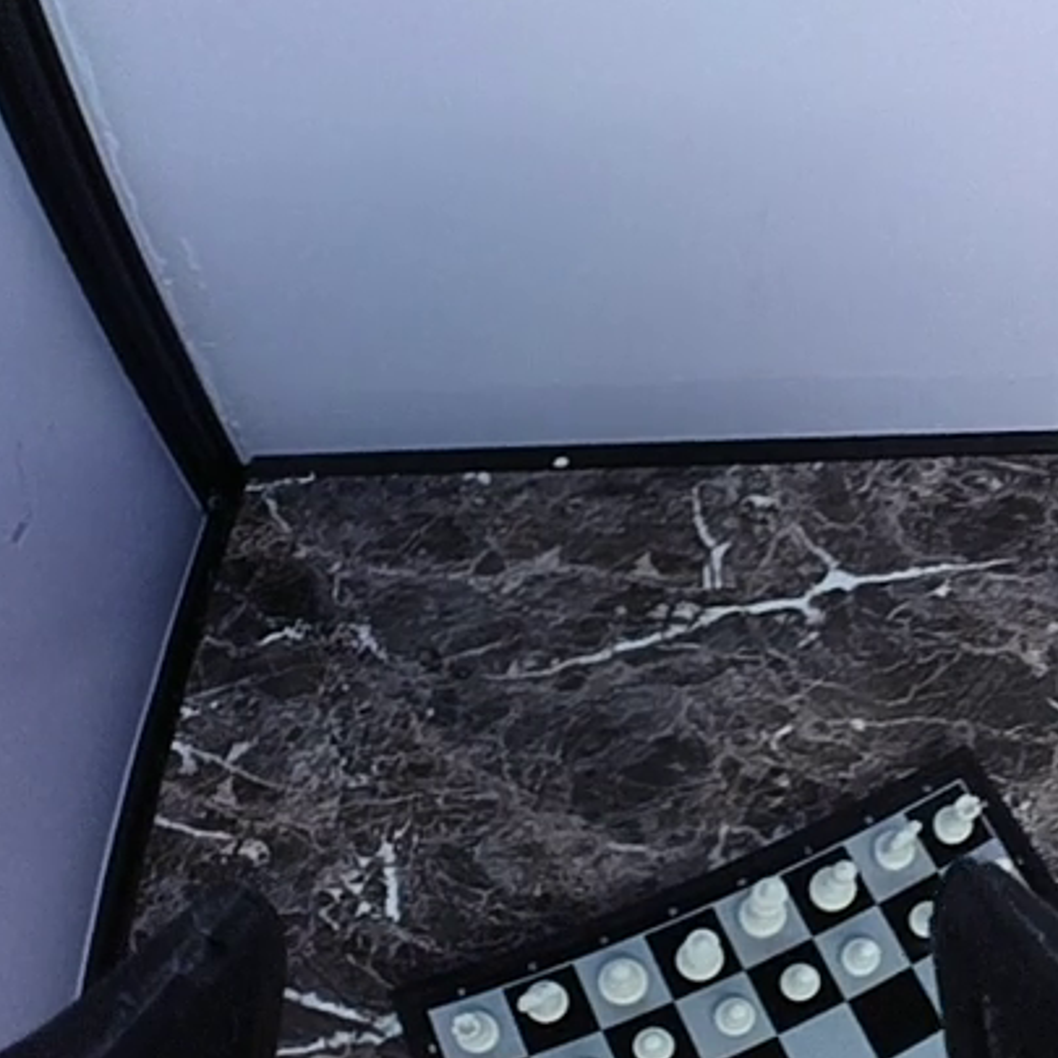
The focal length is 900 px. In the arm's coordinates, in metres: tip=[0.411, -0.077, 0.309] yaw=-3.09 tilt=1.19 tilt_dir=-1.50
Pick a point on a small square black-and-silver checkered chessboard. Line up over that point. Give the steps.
Small square black-and-silver checkered chessboard: at (858, 1025)
Where the gripper would land: below the picture
Gap right in the picture ≈ 0.091 m
Gap up in the picture ≈ 0.018 m
Picture right, in the arm's axes = (cos(yaw), sin(yaw)) = (cos(-3.09), sin(-3.09)) = (-0.999, -0.052)
Picture up, in the arm's axes = (-sin(yaw), cos(yaw)) = (0.052, -0.999)
Move = gap right · picture right + gap up · picture up = 0.091 · (-0.999, -0.052) + 0.018 · (0.052, -0.999) = (-0.090, -0.023) m
Target = tip + move = (0.411, -0.077) + (-0.090, -0.023) = (0.321, -0.100) m
Length of the move = √((-0.090)² + (-0.023)²) = 0.093 m
Lined up before the move (within 0.02 m)? 0.093 ≥ 0.02, so no
